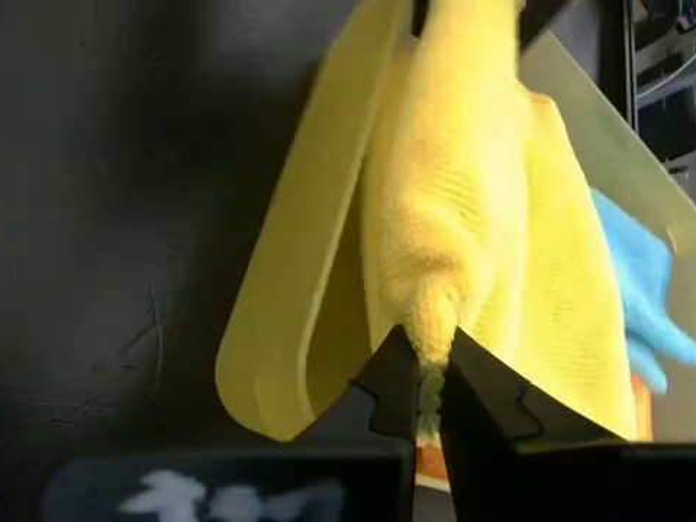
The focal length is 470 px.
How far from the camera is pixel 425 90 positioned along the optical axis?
0.395ft

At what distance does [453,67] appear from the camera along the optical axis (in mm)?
124

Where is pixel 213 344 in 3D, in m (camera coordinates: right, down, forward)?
(-0.042, 0.026, 0.151)

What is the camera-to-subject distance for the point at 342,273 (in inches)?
7.17

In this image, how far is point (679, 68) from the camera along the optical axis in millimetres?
2321

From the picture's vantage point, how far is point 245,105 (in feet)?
0.58

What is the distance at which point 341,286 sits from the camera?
18.1 centimetres

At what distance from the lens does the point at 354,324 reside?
0.18 metres

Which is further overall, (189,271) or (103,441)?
(189,271)

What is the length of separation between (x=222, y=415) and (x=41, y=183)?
8.4 cm

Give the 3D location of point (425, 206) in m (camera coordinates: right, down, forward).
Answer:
(0.018, -0.012, 0.106)

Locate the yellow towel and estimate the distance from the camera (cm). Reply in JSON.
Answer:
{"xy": [456, 218], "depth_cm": 10.7}

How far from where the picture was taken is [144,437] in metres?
0.13

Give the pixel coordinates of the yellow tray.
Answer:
(292, 311)

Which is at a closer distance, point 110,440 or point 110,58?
point 110,440

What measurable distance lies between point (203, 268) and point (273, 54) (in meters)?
0.10

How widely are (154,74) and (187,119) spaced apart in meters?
0.02

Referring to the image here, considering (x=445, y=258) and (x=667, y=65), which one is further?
(x=667, y=65)

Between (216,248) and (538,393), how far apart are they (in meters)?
0.12
